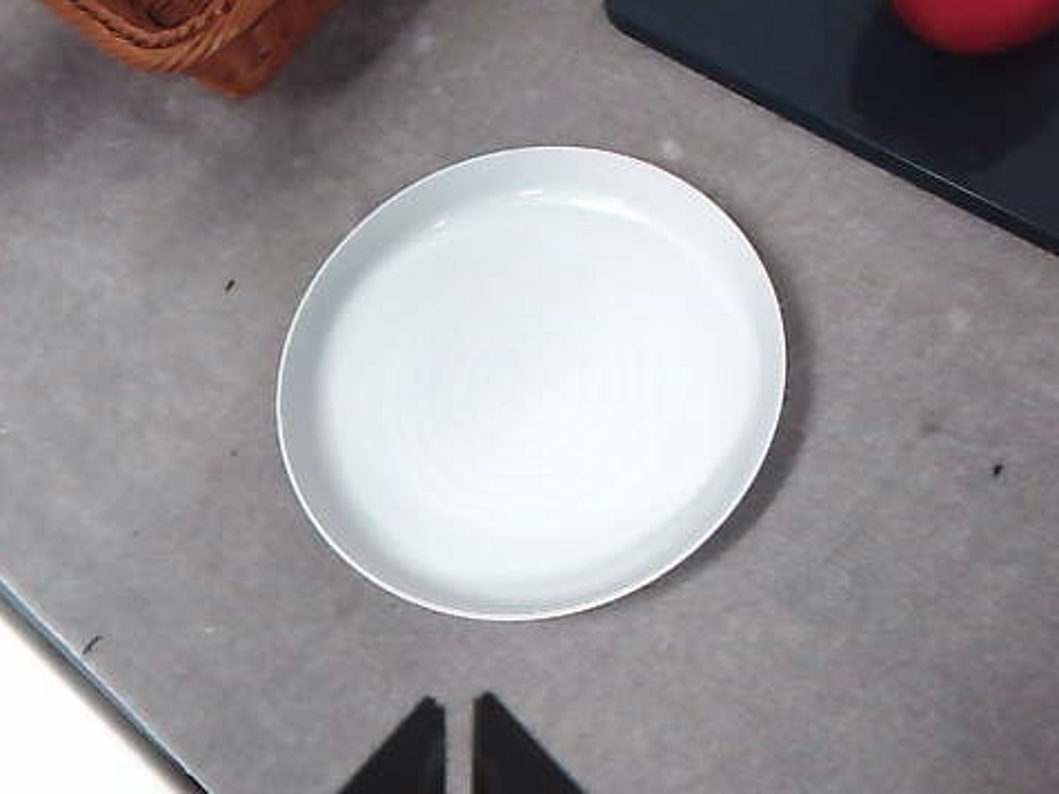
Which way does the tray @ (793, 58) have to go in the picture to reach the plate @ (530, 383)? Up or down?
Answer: down
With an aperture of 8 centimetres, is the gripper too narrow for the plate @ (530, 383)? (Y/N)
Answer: Y
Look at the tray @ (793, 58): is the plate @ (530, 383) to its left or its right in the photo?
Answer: left
